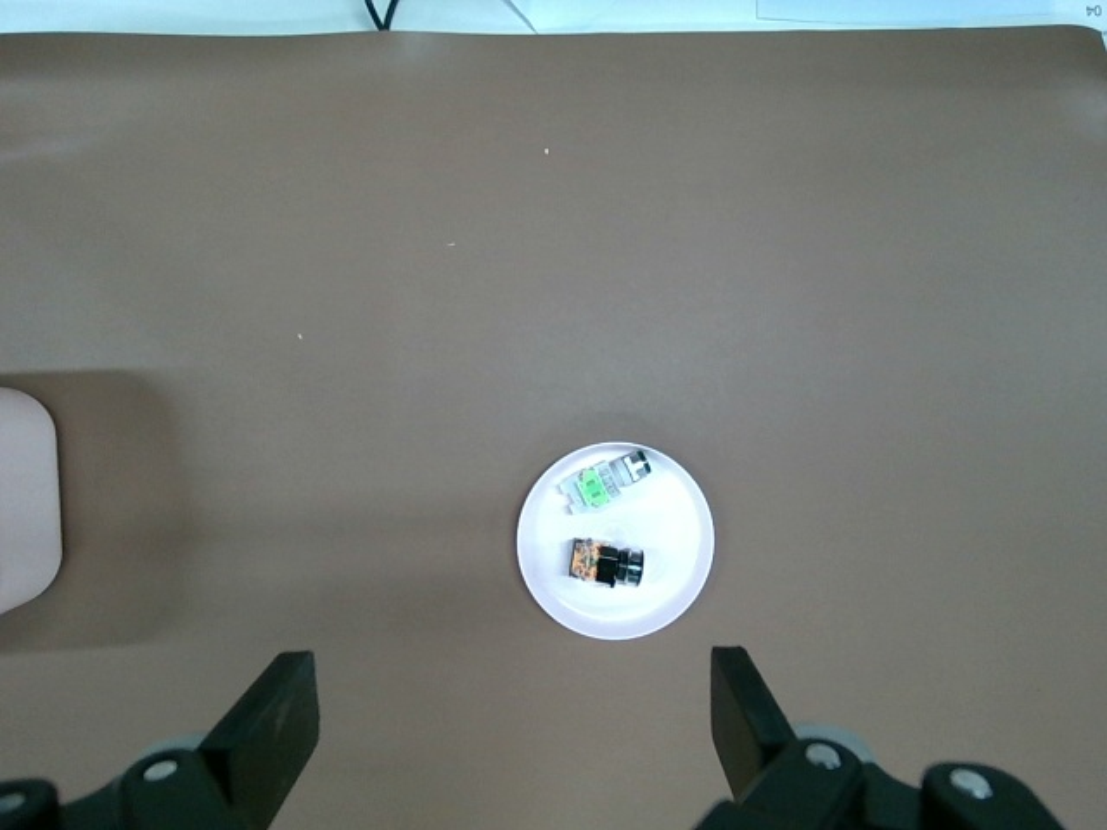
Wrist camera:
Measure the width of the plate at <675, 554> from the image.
18.7cm

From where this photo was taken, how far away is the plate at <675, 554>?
63.9cm

